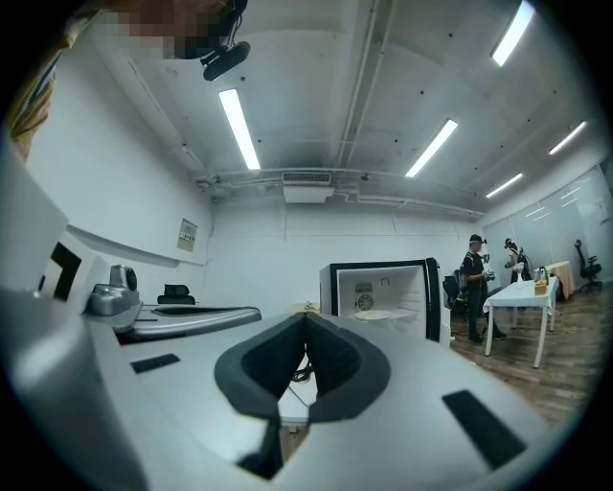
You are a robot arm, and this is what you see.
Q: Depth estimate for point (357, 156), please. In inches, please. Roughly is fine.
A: 98 inches.
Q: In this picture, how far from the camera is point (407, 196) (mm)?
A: 2913 millimetres.
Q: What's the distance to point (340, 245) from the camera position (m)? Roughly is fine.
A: 2.81 metres.
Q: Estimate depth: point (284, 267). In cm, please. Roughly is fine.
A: 270 centimetres.
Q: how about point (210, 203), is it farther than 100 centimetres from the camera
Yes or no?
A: Yes.
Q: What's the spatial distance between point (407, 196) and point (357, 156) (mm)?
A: 1546 millimetres.
